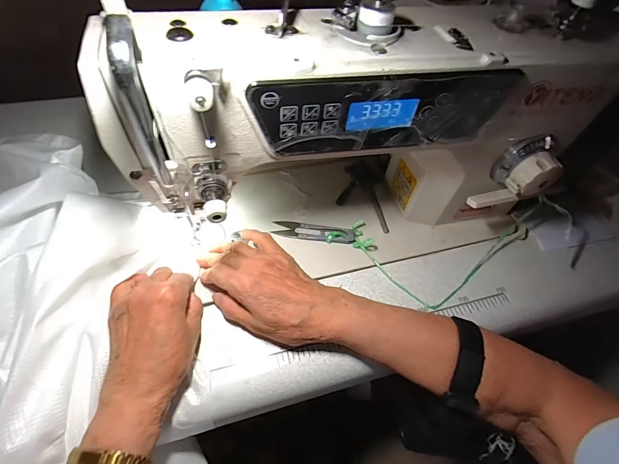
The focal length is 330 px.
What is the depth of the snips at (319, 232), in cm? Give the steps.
Opposite edges: (273, 222), (355, 233)
Real span ≈ 10.0 cm
Span in the image = sqrt((355 - 273)^2 + (233 - 222)^2) = 83 px
Distance from the camera = focal length * real span / span in the image = 330 * 10.0 / 83 = 39.8 cm
